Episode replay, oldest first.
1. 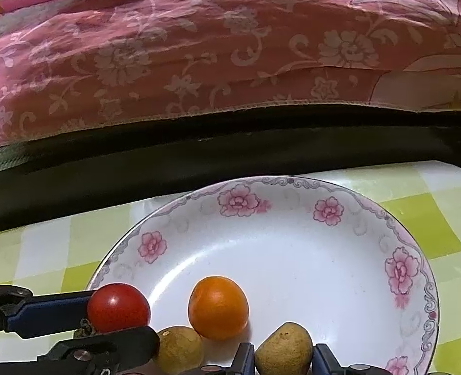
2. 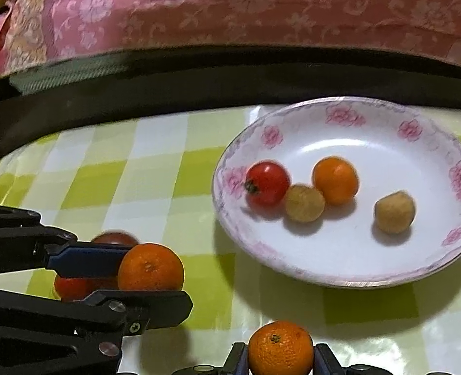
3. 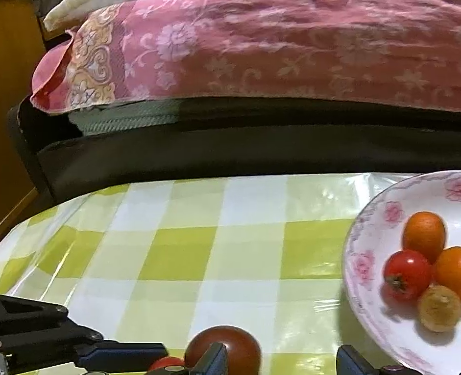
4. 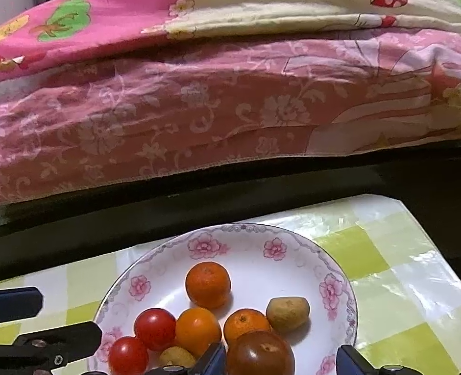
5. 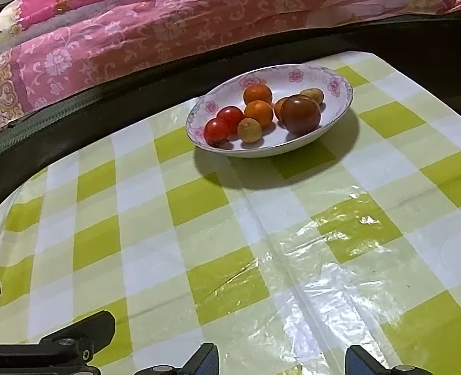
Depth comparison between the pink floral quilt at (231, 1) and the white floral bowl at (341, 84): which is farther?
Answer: the pink floral quilt
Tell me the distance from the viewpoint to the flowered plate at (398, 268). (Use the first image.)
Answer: 6.6 inches
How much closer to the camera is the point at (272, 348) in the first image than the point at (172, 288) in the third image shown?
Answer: 4.9 inches
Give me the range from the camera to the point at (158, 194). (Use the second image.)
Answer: 11.6 inches
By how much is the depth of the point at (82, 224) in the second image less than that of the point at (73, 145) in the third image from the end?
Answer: 4.5 inches
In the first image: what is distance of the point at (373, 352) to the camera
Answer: 5.7 inches
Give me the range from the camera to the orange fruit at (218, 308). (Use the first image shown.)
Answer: 6.5 inches
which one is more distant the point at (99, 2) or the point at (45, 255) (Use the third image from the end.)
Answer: the point at (99, 2)
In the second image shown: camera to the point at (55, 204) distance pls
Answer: 12.3 inches
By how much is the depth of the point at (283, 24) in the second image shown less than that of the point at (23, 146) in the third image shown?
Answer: 3.6 inches
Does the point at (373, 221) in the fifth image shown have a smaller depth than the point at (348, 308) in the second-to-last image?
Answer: no
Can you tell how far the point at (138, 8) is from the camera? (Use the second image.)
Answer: 12.7 inches
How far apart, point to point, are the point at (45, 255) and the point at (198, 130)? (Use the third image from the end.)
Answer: 7.2 inches
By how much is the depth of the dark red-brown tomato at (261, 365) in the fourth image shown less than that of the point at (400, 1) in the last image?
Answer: 11.3 inches
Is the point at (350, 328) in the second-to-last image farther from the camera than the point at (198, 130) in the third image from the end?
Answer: no
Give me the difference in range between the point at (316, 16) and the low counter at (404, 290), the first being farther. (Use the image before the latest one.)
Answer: 3.3 inches
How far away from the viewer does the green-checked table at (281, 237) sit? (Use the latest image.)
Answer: 11.2 inches
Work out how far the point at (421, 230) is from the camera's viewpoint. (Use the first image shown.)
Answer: 8.4 inches
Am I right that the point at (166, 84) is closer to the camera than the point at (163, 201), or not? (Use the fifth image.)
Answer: no
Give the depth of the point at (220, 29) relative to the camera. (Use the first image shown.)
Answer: 9.5 inches
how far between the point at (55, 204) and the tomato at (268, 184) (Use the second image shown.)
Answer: 8.0 inches
